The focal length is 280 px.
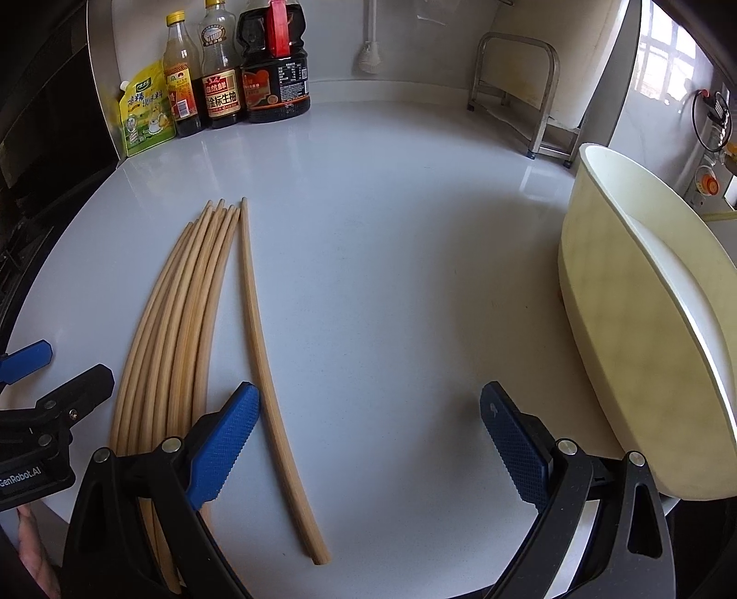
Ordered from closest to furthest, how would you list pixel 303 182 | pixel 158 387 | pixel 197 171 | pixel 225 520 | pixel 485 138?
pixel 225 520 → pixel 158 387 → pixel 303 182 → pixel 197 171 → pixel 485 138

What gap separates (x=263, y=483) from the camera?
9.4 cm

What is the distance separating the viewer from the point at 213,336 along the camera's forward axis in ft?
0.429

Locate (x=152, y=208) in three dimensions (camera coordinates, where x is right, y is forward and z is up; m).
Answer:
(-0.219, 0.206, 0.107)

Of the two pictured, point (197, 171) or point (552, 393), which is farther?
point (197, 171)

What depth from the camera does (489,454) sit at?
0.334ft

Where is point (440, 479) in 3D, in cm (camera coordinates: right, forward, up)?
(2.8, 9.7, -6.6)

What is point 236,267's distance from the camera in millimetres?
158

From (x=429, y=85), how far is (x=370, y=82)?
0.336 ft

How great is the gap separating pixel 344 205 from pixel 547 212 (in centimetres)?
17.9

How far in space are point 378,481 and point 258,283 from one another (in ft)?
0.391

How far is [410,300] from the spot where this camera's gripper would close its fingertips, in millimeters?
51

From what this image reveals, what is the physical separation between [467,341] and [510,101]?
1.695 feet

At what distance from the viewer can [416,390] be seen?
119mm

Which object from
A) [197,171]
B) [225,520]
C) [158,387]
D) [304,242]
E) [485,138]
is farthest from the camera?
[485,138]

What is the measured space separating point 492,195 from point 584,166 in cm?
11.6

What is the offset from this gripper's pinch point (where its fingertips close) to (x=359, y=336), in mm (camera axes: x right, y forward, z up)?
(-6, 4, 26)

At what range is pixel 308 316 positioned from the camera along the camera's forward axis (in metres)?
0.139

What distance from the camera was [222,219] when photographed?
178 millimetres

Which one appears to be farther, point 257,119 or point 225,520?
point 257,119

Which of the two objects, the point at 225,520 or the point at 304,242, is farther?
the point at 304,242

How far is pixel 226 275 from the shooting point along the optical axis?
0.154 meters

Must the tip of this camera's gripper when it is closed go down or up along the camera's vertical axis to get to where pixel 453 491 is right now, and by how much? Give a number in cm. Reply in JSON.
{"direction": "down", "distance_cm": 3.5}

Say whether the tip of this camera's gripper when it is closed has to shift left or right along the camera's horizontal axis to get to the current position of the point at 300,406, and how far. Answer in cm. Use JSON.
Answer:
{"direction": "left", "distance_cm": 3.1}

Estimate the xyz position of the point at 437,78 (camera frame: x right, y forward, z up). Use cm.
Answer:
(11.8, 35.5, 41.2)

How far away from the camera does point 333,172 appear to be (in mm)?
223

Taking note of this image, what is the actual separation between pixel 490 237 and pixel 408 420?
137 mm
